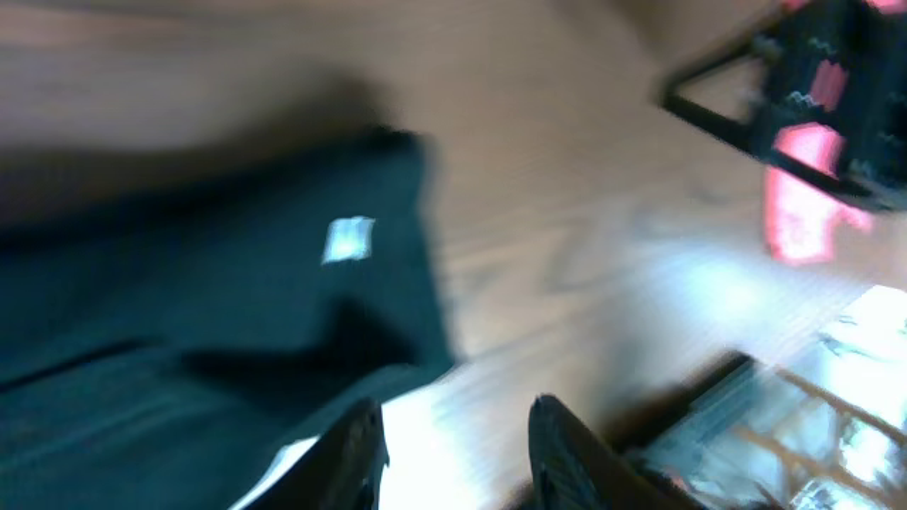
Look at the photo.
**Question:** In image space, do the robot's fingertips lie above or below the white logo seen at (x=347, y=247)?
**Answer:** Below

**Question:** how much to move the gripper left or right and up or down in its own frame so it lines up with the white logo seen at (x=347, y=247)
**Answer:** Left 6.4 cm, down 4.2 cm

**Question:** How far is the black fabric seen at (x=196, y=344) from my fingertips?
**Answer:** 20.3 cm

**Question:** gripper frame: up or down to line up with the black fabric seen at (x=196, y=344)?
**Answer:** Down

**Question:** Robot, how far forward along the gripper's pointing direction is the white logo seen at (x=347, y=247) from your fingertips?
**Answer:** 17.4 cm

